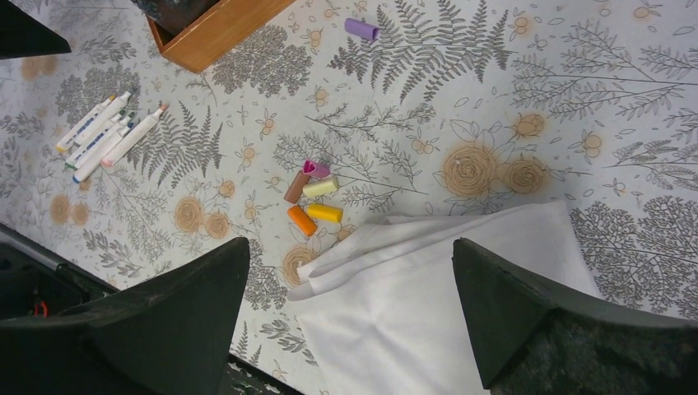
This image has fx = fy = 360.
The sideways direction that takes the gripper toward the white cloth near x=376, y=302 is right.
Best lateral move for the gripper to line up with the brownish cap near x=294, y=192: left.
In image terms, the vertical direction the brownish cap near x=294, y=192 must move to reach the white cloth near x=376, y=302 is down.
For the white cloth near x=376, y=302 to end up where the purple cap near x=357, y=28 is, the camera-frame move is 0.6 inches left, 9.4 inches up and 1.4 inches forward.
